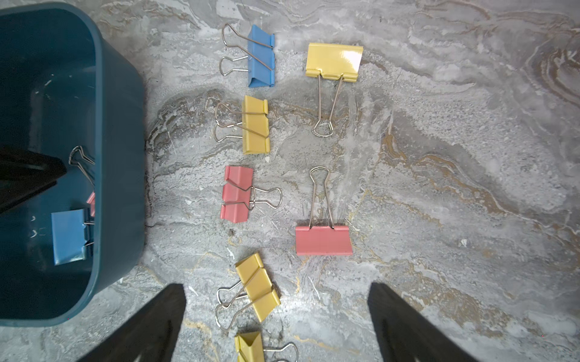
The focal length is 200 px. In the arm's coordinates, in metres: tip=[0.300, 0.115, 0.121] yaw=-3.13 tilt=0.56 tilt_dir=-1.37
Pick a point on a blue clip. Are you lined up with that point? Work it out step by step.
Blue clip: pixel (260, 76)
Going straight down, the gripper lands at: (292, 242)
Error right in the picture ≈ -0.030 m
Error up in the picture ≈ 0.154 m
Picture right, in the arm's axes = (cos(yaw), sin(yaw)) = (cos(-3.13), sin(-3.13)) = (-1.000, -0.012)
Picture up, in the arm's axes = (-sin(yaw), cos(yaw)) = (0.012, -1.000)
Move = error right * picture right + error up * picture up = -0.030 * (-1.000, -0.012) + 0.154 * (0.012, -1.000) = (0.032, -0.154) m
Target = tip + move = (0.300, 0.115) + (0.032, -0.154) = (0.332, -0.039) m
Length of the move = sqrt(0.032^2 + (-0.154)^2) = 0.157 m
Lined up (within 0.02 m)? 0.157 >= 0.02, so no
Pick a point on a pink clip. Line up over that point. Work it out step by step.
Pink clip: pixel (319, 240)
Going straight down, the gripper lands at: (292, 242)
Error right in the picture ≈ 0.026 m
Error up in the picture ≈ 0.005 m
Picture right, in the arm's axes = (cos(yaw), sin(yaw)) = (cos(-3.13), sin(-3.13)) = (-1.000, -0.012)
Picture up, in the arm's axes = (-sin(yaw), cos(yaw)) = (0.012, -1.000)
Move = error right * picture right + error up * picture up = 0.026 * (-1.000, -0.012) + 0.005 * (0.012, -1.000) = (-0.026, -0.005) m
Target = tip + move = (0.300, 0.115) + (-0.026, -0.005) = (0.274, 0.110) m
Length of the move = sqrt((-0.026)^2 + (-0.005)^2) = 0.026 m
Lined up to begin with (within 0.02 m)? 0.026 >= 0.02, so no
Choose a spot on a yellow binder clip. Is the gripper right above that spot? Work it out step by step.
Yellow binder clip: pixel (254, 125)
Going straight down, the gripper lands at: (292, 242)
Error right in the picture ≈ -0.036 m
Error up in the picture ≈ 0.108 m
Picture right, in the arm's axes = (cos(yaw), sin(yaw)) = (cos(-3.13), sin(-3.13)) = (-1.000, -0.012)
Picture up, in the arm's axes = (-sin(yaw), cos(yaw)) = (0.012, -1.000)
Move = error right * picture right + error up * picture up = -0.036 * (-1.000, -0.012) + 0.108 * (0.012, -1.000) = (0.037, -0.108) m
Target = tip + move = (0.300, 0.115) + (0.037, -0.108) = (0.337, 0.007) m
Length of the move = sqrt(0.037^2 + (-0.108)^2) = 0.114 m
Lined up (within 0.02 m)? 0.114 >= 0.02, so no
